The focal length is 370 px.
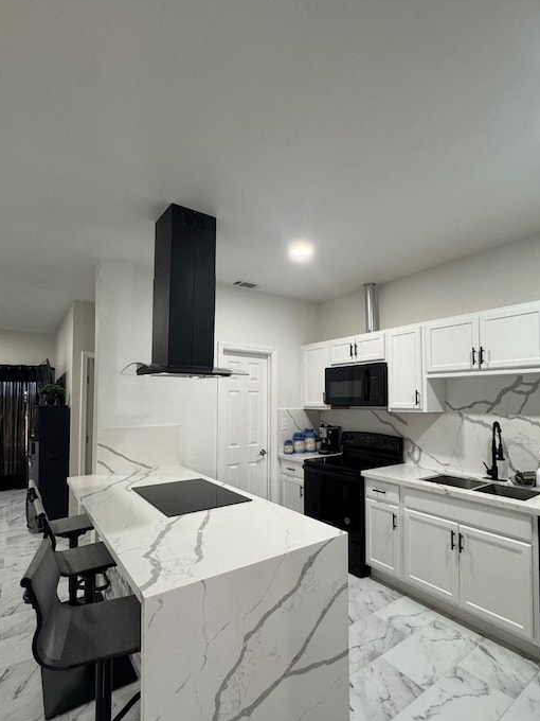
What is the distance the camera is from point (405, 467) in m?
3.22

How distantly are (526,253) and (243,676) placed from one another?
3.13m

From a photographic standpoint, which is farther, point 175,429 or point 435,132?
point 175,429

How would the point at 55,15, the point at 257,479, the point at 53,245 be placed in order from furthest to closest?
the point at 257,479 → the point at 53,245 → the point at 55,15

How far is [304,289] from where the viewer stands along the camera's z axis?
161 inches

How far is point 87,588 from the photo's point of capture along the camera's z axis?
74.2 inches

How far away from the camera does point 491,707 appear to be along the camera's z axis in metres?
1.66

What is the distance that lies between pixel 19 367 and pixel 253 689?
6654 mm

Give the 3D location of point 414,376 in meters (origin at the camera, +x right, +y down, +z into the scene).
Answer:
(1.21, 0.15, 3.05)

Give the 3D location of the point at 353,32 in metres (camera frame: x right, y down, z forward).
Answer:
(0.27, -1.05, 1.28)

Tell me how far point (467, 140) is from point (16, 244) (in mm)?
3096

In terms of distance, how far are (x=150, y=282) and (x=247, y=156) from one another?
1.88 m

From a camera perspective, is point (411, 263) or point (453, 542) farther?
point (411, 263)

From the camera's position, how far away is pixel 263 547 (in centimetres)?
144

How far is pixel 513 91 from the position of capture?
148 centimetres

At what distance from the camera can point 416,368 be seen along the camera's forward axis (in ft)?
9.96

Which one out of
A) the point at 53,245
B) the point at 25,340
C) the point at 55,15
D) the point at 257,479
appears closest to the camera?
the point at 55,15

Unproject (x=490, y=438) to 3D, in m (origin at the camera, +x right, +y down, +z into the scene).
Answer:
(1.71, 0.61, 2.77)

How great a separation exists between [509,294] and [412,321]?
86 cm

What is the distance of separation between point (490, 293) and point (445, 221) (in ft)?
2.66

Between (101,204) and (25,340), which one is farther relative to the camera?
(25,340)

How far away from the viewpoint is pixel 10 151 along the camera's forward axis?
191cm

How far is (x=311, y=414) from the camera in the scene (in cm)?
441
